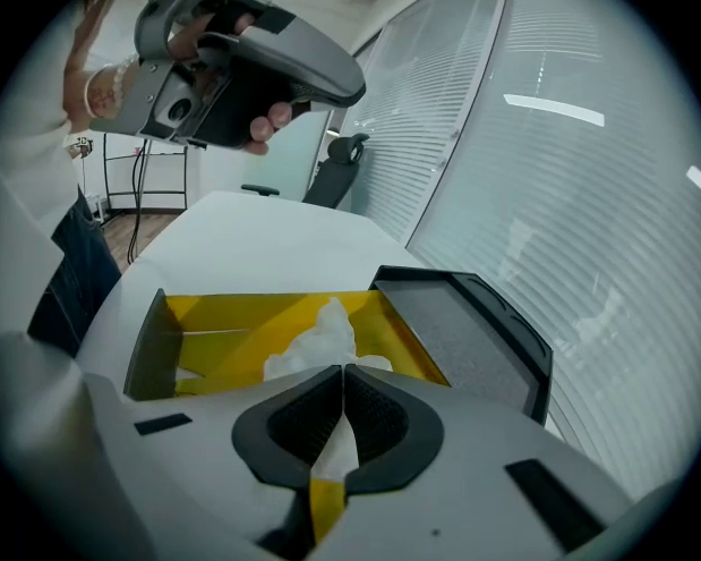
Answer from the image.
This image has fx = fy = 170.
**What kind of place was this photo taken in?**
An office-like room

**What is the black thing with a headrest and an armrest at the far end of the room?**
It is an office chair.

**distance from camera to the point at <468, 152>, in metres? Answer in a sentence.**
The point at <468, 152> has a depth from the camera of 0.328 meters.

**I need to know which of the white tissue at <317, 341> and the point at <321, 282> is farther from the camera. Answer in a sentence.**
Ranking the white tissue at <317, 341> and the point at <321, 282> by depth, the farther comes out as the point at <321, 282>.

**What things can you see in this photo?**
I can see an open box with a yellow inside, crumpled white tissue, a dark lid-like piece, a white table, a black office chair, window blinds, and a person holding a grey and black device.

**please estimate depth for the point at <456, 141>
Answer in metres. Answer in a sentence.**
Along the camera's viewing axis, the point at <456, 141> is 0.341 meters out.

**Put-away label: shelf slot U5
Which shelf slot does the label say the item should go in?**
The label says it should go in shelf slot U5.

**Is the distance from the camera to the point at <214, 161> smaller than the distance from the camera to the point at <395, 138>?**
no

